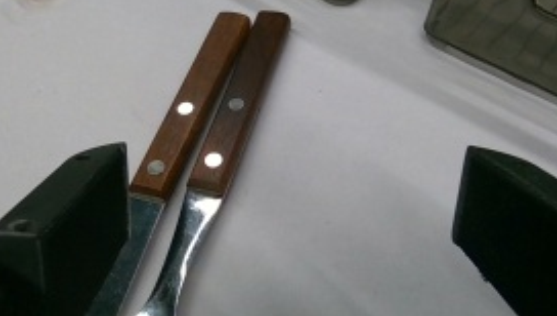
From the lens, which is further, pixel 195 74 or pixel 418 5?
pixel 418 5

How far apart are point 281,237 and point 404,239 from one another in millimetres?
39

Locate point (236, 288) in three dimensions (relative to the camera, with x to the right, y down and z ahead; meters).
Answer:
(-0.013, 0.039, 0.134)

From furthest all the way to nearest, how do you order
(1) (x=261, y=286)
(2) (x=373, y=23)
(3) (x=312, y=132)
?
(2) (x=373, y=23), (3) (x=312, y=132), (1) (x=261, y=286)

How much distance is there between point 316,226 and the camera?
0.147 metres

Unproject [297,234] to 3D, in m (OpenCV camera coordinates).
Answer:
(0.006, 0.024, 0.145)

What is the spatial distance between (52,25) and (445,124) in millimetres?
187

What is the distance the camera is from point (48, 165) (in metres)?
0.159

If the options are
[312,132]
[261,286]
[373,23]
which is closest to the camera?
[261,286]

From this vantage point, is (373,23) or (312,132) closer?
(312,132)

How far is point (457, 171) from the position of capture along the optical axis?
16.1cm

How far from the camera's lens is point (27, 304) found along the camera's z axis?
2.45 inches

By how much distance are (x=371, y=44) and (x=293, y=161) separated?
0.075 meters

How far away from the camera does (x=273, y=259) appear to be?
140 mm

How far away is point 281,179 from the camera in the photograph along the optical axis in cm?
15.7

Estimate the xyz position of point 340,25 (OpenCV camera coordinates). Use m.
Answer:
(0.029, -0.063, 0.210)

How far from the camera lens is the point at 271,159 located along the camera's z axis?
6.40 inches

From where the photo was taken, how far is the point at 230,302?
13.1 cm

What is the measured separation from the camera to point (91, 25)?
21.0 cm

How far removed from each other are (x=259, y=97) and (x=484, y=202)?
9.6 cm

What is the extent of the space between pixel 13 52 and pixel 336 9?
15.6 cm

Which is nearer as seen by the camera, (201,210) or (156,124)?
(201,210)
